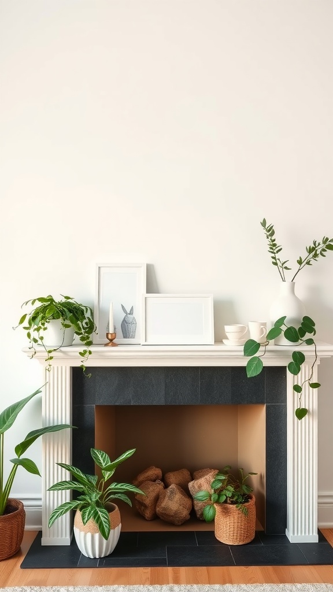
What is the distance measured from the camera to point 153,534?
2.33m

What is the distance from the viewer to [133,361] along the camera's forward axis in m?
2.22

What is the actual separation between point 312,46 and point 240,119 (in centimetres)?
54

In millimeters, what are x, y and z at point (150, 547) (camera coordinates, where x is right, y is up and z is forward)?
(-77, -1178, 2195)

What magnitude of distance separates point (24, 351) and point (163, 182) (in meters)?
1.11

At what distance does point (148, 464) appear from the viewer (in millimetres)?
2701

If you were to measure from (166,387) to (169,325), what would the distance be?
302 mm

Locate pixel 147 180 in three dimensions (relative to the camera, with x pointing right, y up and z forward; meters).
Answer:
(-0.10, 0.61, 2.47)

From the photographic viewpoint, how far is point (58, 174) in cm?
246

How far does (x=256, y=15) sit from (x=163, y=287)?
152 centimetres

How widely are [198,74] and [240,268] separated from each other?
1.04 metres

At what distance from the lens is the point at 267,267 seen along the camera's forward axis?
2479mm

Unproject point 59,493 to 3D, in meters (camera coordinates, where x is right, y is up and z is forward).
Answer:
(-0.51, -0.94, 2.23)

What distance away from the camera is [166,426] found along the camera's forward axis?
2.69m

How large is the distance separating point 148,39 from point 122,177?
73 centimetres

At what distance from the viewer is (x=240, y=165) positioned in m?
2.48

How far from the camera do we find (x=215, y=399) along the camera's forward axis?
2297 millimetres

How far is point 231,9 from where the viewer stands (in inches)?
97.3
